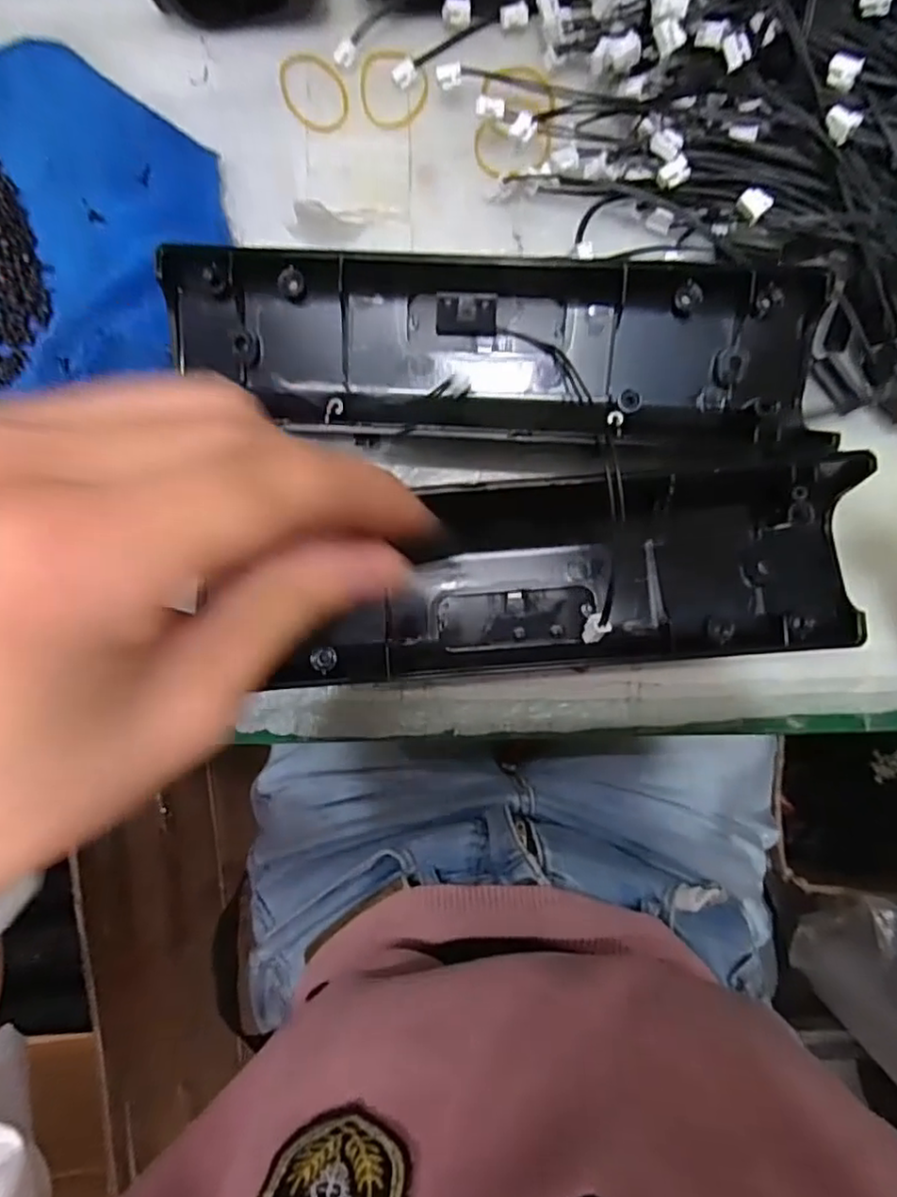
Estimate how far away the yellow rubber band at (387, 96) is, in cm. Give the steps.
Opposite edges: (392, 49), (392, 131)
True size ≈ 3.3 cm
Apparent size = 131 − 49 = 82 px
Focal length ≈ 660 px
Depth = focal length × true size / apparent size = 660 × 3.3 / 82 = 26.6 cm
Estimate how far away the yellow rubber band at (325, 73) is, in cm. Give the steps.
Opposite edges: (314, 53), (315, 134)
True size ≈ 3.2 cm
Apparent size = √((315 − 314)² + (134 − 53)²) = 81 px
Depth = focal length × true size / apparent size = 660 × 3.2 / 81 = 26.1 cm
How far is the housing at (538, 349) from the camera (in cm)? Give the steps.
Opposite edges: (174, 340), (808, 363)
True size ≈ 23.7 cm
Apparent size = √((808 − 174)² + (363 − 340)²) = 634 px
Depth = focal length × true size / apparent size = 660 × 23.7 / 634 = 24.7 cm
